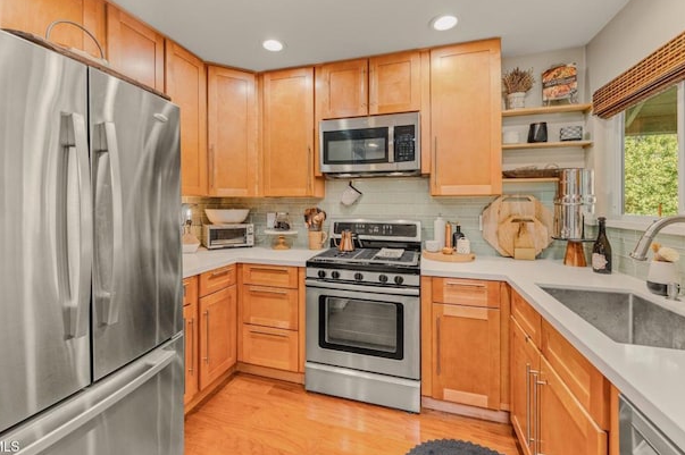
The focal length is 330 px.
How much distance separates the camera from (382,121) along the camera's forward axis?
2480 millimetres

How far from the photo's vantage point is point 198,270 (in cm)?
205

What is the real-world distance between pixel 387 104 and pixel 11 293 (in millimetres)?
2309

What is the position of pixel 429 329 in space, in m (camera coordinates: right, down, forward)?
(0.55, 0.65, 2.13)

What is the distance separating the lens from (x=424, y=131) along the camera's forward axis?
95.7 inches

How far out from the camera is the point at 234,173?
2.73 meters

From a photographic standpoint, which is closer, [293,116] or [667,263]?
[667,263]

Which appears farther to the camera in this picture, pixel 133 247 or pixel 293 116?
pixel 293 116

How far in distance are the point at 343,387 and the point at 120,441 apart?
136 cm

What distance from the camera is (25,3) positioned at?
4.66ft

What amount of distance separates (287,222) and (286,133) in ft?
2.56

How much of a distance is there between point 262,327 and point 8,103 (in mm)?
1963

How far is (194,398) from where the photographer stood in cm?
212

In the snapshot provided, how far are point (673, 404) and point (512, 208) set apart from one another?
198 cm

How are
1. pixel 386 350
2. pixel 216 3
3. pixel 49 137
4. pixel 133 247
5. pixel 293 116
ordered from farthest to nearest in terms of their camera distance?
pixel 293 116 > pixel 386 350 > pixel 216 3 > pixel 133 247 > pixel 49 137

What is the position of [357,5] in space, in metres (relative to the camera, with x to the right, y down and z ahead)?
(0.08, -1.24, 1.87)

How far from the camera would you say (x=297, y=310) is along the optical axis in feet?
7.81

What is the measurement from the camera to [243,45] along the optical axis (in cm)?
233

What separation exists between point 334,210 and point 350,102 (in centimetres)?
90

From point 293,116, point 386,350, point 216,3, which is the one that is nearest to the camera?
point 216,3

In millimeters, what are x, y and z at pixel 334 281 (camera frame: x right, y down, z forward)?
(-56, 371, 2275)

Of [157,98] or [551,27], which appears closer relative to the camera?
[157,98]

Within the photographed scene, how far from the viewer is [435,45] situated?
7.74 feet
